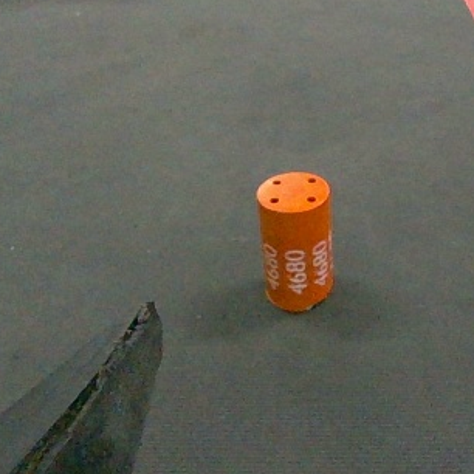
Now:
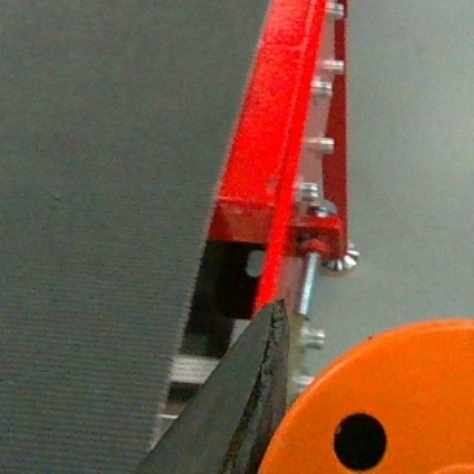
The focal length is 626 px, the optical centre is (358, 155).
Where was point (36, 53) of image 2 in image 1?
[414, 235]
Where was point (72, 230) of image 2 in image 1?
out of view
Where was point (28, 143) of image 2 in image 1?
[468, 305]
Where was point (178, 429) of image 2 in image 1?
on the gripper
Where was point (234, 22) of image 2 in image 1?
out of view
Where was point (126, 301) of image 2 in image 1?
out of view
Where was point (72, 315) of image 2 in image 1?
out of view
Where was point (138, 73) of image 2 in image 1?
out of view
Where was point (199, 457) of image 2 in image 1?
on the gripper
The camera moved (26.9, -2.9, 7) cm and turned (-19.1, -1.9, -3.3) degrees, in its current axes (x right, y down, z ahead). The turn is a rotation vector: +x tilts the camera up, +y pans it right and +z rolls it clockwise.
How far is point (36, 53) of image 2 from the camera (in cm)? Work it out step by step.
Same point in image 1: (414, 235)
Lens distortion: small
Without the rotation = (414, 235) rotated by (19.1, 1.9, 3.3) degrees = (437, 28)
Disparity in x = 437 - 36 = 401 px
Pixels from centre = 437 - 358 = 79 px
Depth = (focal length · move right - pixels from centre · move ahead) / disparity = (626 · 26.9 - 79 · 7) / 401 = (16839.4 - 553) / 401 = 16286.4 / 401 = 40.6 cm
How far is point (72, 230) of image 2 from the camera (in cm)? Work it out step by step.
Same point in image 1: out of view, so can't triangulate
Depth ≈ 31.0 cm
